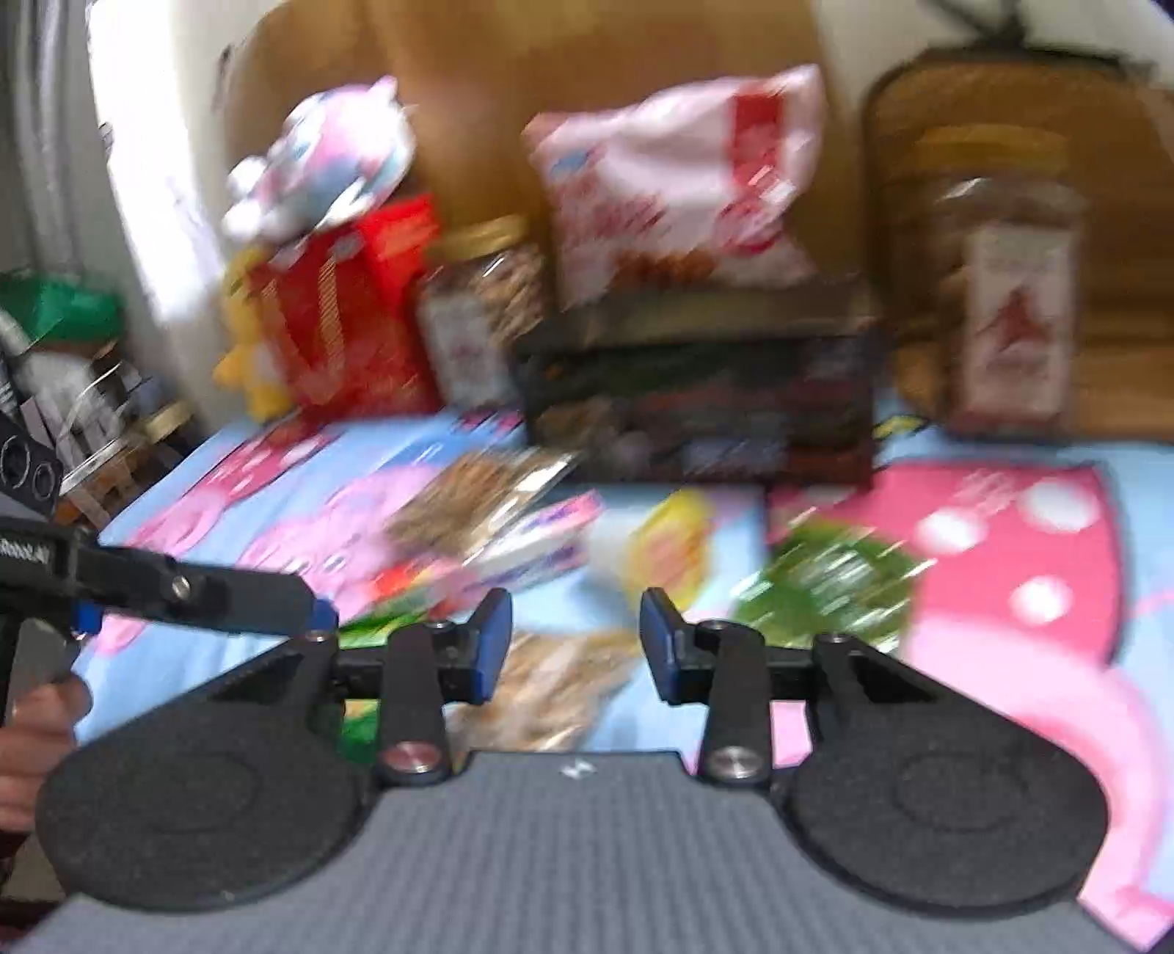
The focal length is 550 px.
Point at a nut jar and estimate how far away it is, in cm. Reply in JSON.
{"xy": [483, 293], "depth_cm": 40.3}
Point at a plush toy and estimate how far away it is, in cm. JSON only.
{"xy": [344, 150], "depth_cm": 40.3}
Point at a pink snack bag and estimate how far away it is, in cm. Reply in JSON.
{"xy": [679, 187], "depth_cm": 35.0}
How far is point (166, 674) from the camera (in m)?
0.236
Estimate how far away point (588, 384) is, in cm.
28.3
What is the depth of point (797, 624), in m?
0.179
